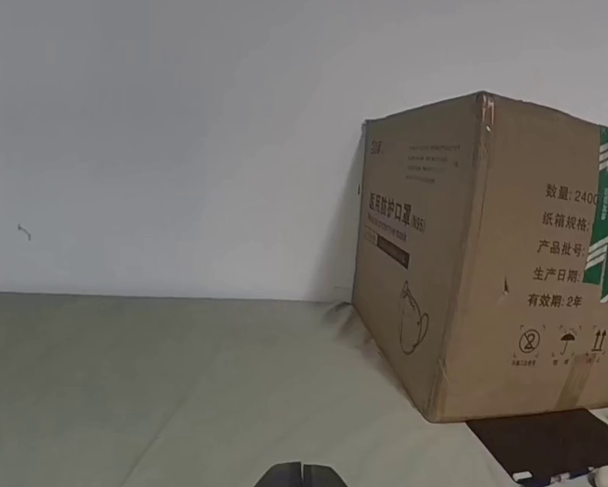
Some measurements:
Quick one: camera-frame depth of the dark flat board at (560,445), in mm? around 556 mm
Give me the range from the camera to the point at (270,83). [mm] around 1088 mm
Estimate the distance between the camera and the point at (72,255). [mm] around 1093 mm
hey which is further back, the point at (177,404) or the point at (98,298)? the point at (98,298)
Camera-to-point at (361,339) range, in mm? around 951 mm
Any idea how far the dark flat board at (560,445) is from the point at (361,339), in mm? around 490 mm
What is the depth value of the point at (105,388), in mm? around 636 mm
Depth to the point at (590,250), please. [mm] around 601 mm
